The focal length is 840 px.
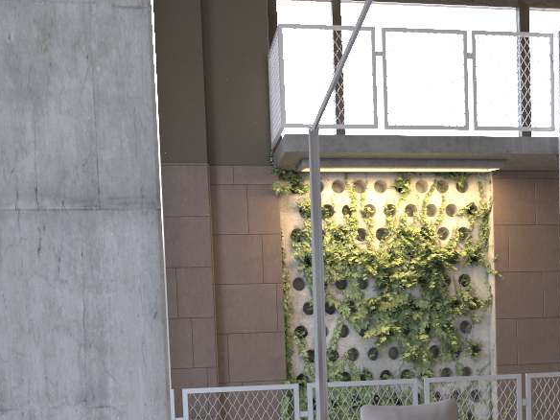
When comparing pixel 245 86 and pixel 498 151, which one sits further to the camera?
pixel 245 86

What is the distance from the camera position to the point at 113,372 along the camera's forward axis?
1.55m

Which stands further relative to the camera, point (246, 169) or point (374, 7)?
point (374, 7)

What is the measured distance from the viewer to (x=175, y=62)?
8.84m

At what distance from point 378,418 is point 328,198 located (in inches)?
191

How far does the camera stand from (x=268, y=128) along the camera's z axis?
8986 millimetres

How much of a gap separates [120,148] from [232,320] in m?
7.11

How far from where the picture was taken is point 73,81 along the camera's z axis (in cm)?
162

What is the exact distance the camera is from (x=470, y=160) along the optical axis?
8584 millimetres

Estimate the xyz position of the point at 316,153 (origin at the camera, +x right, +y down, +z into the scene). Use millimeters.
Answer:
(242, -354, 5668)

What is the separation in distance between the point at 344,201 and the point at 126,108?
24.7 feet

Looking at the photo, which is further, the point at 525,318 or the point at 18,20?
the point at 525,318

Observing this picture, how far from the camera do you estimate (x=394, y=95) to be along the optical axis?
9376mm

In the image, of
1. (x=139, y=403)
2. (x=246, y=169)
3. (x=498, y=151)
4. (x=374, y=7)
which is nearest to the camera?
(x=139, y=403)

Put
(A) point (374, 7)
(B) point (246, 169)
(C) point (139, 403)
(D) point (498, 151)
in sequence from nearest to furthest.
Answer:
(C) point (139, 403)
(D) point (498, 151)
(B) point (246, 169)
(A) point (374, 7)

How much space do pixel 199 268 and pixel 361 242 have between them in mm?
1758

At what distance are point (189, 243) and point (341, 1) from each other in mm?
3045

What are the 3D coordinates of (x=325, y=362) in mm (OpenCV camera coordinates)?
(294, 989, 5462)

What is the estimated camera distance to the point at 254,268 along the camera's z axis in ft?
28.7

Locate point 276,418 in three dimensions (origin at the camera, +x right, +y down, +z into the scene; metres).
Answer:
(-0.05, 2.13, 8.52)

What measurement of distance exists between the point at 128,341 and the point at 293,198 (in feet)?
24.6

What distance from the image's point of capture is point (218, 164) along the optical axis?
8865 millimetres

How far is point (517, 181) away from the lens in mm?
9194
